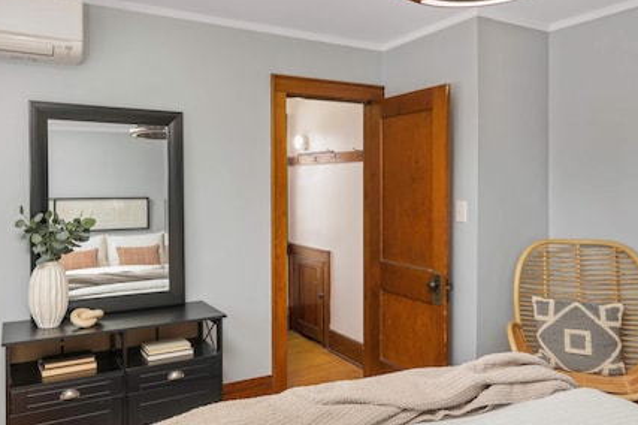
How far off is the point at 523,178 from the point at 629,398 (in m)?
1.32

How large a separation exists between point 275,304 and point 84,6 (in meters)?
2.08

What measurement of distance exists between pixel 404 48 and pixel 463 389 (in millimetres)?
2520

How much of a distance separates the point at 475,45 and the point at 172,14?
1.79m

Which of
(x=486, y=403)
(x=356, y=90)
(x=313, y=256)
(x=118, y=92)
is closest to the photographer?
(x=486, y=403)

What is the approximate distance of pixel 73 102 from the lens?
2.66 metres

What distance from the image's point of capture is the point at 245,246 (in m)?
3.22

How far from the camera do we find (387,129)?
3.50 m

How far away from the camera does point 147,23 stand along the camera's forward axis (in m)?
2.85

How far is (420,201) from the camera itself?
10.6 ft

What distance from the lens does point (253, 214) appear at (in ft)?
10.6

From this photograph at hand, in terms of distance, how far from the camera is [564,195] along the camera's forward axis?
3360 mm

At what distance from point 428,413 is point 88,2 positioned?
2.58 m

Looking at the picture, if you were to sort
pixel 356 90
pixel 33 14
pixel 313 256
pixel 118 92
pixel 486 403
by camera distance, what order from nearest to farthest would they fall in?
pixel 486 403 → pixel 33 14 → pixel 118 92 → pixel 356 90 → pixel 313 256

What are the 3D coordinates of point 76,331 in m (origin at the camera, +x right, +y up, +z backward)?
(-1.14, -0.56, -2.37)

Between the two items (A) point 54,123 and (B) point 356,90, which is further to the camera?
(B) point 356,90

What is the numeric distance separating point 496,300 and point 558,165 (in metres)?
0.98

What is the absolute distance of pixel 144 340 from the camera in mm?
2906

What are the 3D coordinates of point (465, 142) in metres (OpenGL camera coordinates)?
(0.88, 0.42, -3.12)

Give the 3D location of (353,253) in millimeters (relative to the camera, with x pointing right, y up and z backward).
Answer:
(266, -322, -4090)

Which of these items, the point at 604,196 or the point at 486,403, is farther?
the point at 604,196

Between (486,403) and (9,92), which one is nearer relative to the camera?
(486,403)

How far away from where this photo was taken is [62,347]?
2648 millimetres
